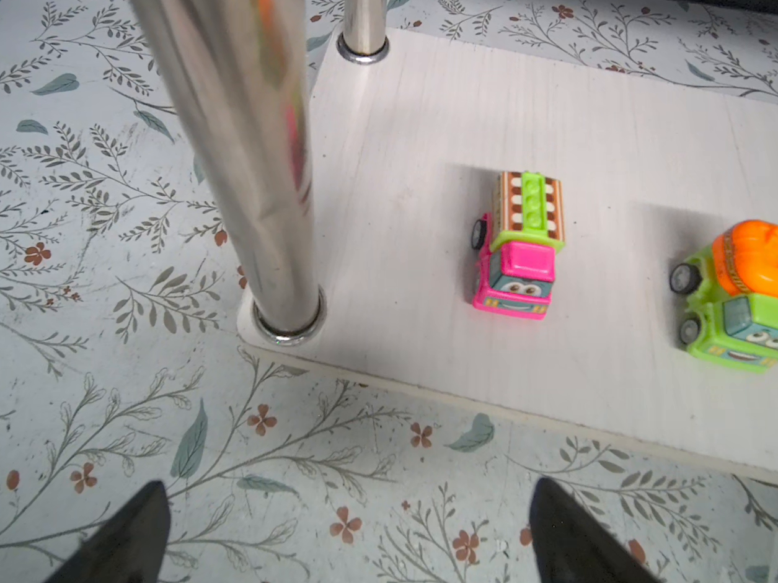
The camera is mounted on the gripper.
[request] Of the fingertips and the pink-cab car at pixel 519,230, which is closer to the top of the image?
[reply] The pink-cab car at pixel 519,230 is nearer the top of the image than the fingertips.
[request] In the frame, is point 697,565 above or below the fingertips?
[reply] Point 697,565 appears below the fingertips in the frame.
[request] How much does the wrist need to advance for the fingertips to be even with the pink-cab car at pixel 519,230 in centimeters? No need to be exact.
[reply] Around 9 cm to go.
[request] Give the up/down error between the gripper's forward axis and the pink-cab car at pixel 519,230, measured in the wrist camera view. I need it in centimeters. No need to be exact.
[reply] Offset is 3 cm up.
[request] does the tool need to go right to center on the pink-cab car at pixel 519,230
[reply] yes
